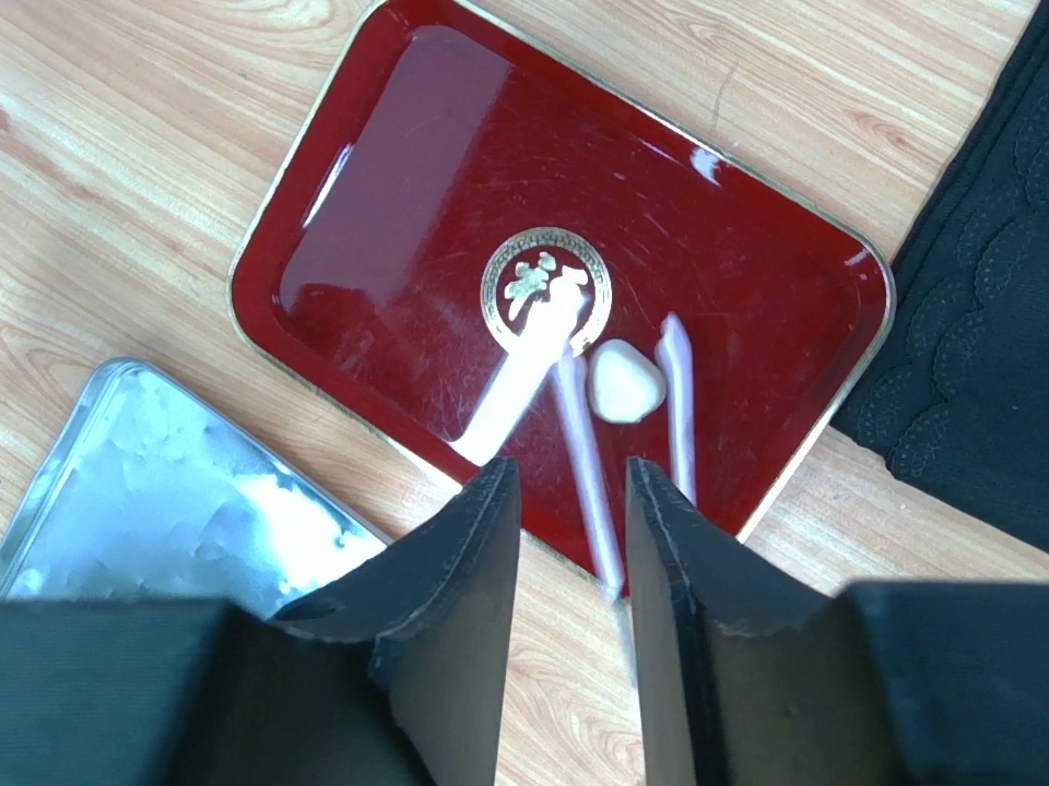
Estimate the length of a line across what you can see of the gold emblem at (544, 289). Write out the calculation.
Actual size ≈ 5.5 cm
Opposite edges: (481, 286), (611, 293)
Apparent size = sqrt((611 - 481)^2 + (293 - 286)^2) = 130 px
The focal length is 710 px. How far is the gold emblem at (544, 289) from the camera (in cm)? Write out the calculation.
Distance = focal length * actual size / apparent size = 710 * 5.5 / 130 = 30.0 cm
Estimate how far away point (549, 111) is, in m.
0.288
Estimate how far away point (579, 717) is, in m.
0.309
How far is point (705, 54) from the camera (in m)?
0.279
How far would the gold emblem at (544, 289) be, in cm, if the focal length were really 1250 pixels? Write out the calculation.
Distance = focal length * actual size / apparent size = 1250 * 5.5 / 130 = 52.9 cm
